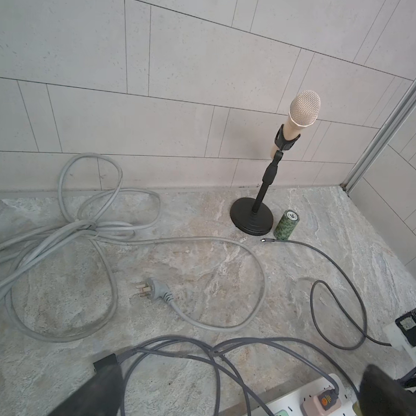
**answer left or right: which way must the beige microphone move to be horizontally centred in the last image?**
Left

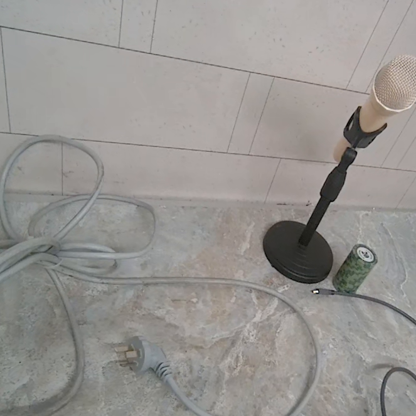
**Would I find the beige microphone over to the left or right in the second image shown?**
Right

